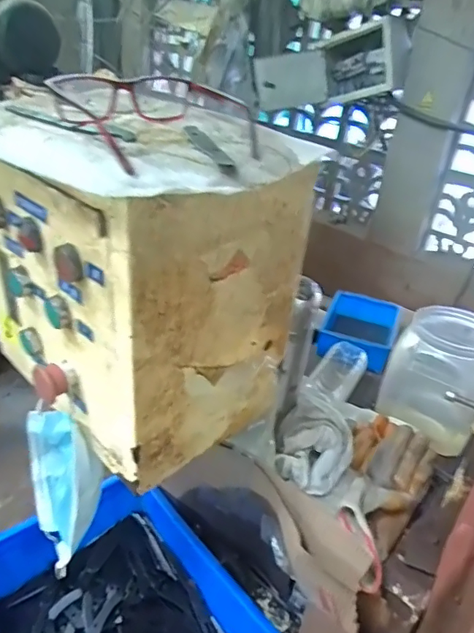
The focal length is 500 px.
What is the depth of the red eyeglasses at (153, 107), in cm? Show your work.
Opposite edges: (60, 117), (256, 124)
Real size ≈ 15.3 cm
Size in pixels = √((256 − 60)² + (124 − 117)²) = 196 px
Depth = focal length × real size ÷ size in pixels = 500 × 15.3 ÷ 196 = 39.0 cm
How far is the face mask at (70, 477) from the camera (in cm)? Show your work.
Opposite edges: (39, 399), (64, 575)
Real size ≈ 18.9 cm
Size in pixels = √((64 − 39)² + (575 − 399)²) = 178 px
Depth = focal length × real size ÷ size in pixels = 500 × 18.9 ÷ 178 = 53.1 cm
